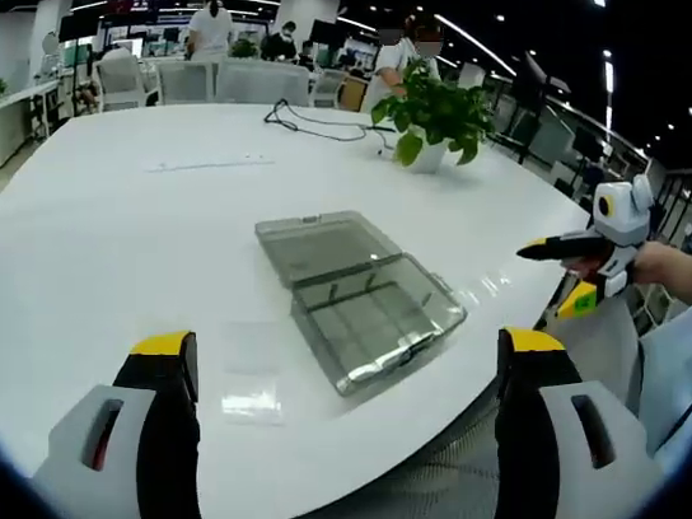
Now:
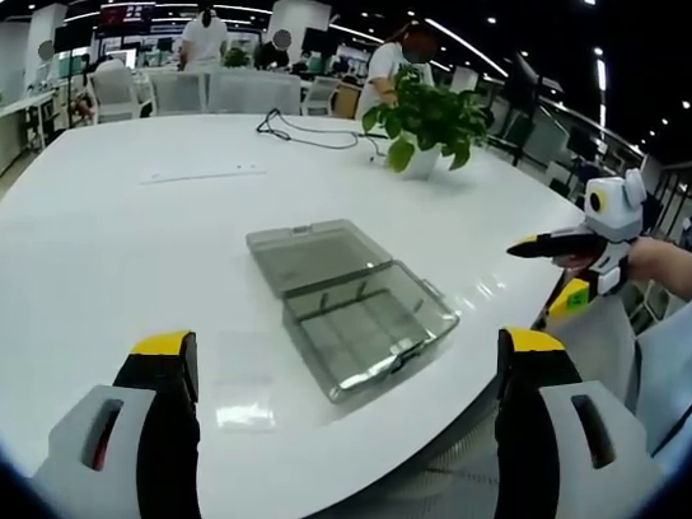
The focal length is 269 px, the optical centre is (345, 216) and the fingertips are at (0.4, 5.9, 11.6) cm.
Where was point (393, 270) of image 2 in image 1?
[402, 263]
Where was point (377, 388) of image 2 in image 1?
[385, 381]
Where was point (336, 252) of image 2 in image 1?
[344, 243]
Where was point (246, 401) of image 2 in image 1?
[254, 391]
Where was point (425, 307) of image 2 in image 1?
[433, 300]
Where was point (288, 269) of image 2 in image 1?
[297, 259]
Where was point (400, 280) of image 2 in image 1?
[409, 273]
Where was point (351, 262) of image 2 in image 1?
[359, 254]
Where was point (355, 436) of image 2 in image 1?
[362, 430]
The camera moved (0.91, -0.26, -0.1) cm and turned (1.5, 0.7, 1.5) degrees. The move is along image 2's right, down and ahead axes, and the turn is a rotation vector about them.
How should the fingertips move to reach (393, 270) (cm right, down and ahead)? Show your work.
In image 1: (402, 263)
Lens distortion: small
Corrected for the turn = (402, 263) rotated by (-1.5, -0.7, -1.5) degrees = (400, 269)
Parallax in x = 400 - 393 = 7 px, too small to triangulate
Depth by eye ≈ 33.4 cm
Right of the camera ≈ 6.2 cm
Down from the camera ≈ 6.9 cm
Offset = (right, down, depth) - fingertips = (6.2, 6.9, 33.4) - (0.4, 5.9, 11.6) = (5.8, 1.0, 21.8) cm
Is that point where the fingertips would close? no
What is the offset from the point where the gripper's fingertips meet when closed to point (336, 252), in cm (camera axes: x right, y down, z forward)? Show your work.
In image 1: (344, 243)
Lens distortion: small
Corrected for the turn = (344, 243) rotated by (-1.5, -0.7, -1.5) degrees = (342, 250)
Parallax in x = 342 - 336 = 6 px, too small to triangulate
Depth by eye ≈ 34.8 cm
Right of the camera ≈ -1.1 cm
Down from the camera ≈ 4.8 cm
Offset = (right, down, depth) - fingertips = (-1.1, 4.8, 34.8) - (0.4, 5.9, 11.6) = (-1.5, -1.1, 23.2) cm
Is that point where the fingertips would close? no
